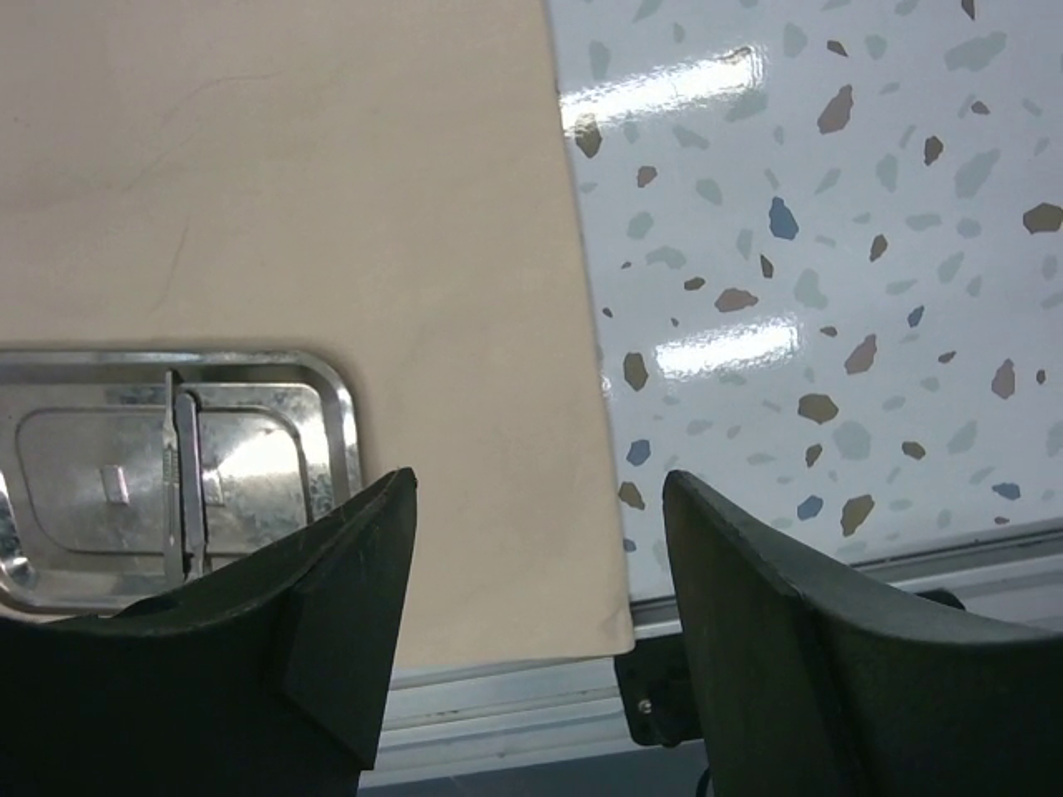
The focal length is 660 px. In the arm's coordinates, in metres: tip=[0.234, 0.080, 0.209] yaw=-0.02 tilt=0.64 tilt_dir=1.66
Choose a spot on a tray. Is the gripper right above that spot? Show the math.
Tray: at (153, 465)
Going straight down, the gripper lands at: (573, 353)
Offset right in the image ≈ -0.241 m
Offset up in the image ≈ -0.069 m
Image right, in the arm's axes = (cos(yaw), sin(yaw)) = (cos(-0.02), sin(-0.02)) = (1.000, -0.020)
Image up, in the arm's axes = (-sin(yaw), cos(yaw)) = (0.020, 1.000)
Move = offset right * image right + offset up * image up = -0.241 * (1.000, -0.020) + (-0.069) * (0.020, 1.000) = (-0.242, -0.064) m
Goal = tip + move = (0.234, 0.080) + (-0.242, -0.064) = (-0.008, 0.016) m
Length of the move = sqrt((-0.242)^2 + (-0.064)^2) = 0.250 m
Lined up (within 0.02 m)? 0.250 >= 0.02, so no
